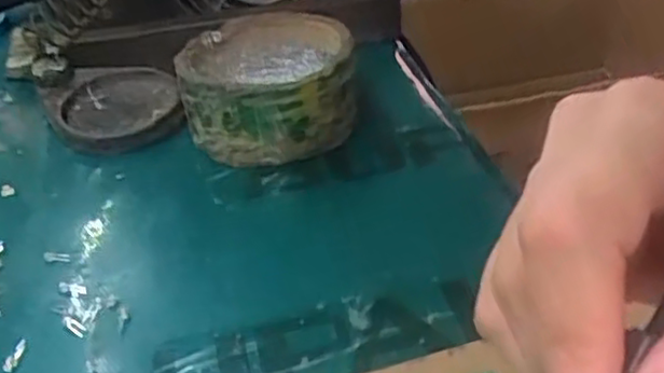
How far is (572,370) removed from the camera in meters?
0.143

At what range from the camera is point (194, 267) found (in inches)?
12.17

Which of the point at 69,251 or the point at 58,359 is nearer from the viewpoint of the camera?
the point at 58,359

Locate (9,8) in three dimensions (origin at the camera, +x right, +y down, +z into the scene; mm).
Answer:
(-210, -116, 477)

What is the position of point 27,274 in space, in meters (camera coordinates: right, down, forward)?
(-0.127, 0.037, 0.307)

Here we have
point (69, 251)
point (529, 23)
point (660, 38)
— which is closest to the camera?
point (69, 251)

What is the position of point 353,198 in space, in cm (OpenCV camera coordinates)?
(1.0, 0.6, 34.1)

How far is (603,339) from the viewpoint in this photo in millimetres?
140

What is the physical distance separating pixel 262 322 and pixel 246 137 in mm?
105

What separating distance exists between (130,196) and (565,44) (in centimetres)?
90.7

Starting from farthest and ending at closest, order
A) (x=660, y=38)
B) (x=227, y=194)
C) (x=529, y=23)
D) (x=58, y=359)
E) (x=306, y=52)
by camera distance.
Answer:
(x=660, y=38), (x=529, y=23), (x=306, y=52), (x=227, y=194), (x=58, y=359)

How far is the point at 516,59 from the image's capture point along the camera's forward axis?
3.503 ft

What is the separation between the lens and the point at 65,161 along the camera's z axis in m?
0.375

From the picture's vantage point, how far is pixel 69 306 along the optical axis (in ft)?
0.946

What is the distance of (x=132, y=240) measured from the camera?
31.9 cm

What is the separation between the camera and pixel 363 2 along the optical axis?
17.70 inches

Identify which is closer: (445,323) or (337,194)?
(445,323)

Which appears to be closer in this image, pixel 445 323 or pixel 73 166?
pixel 445 323

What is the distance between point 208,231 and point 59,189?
0.084m

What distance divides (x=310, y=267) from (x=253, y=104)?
0.086m

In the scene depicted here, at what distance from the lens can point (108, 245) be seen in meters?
0.313

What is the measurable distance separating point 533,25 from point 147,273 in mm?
860
